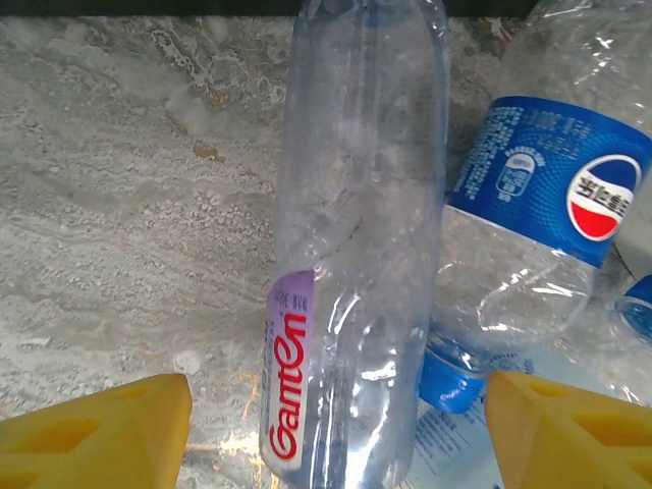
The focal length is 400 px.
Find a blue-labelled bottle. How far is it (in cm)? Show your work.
Pixel: (555, 168)
Endpoints: (462, 172), (615, 232)
Apparent size = sqrt((615 - 462)^2 + (232 - 172)^2) = 164 px
Actual size: about 5.2 cm
Distance = focal length * actual size / apparent size = 400 * 5.2 / 164 = 12.7 cm
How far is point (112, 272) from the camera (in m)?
0.147
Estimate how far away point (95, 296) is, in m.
0.147
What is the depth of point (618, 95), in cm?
11.7
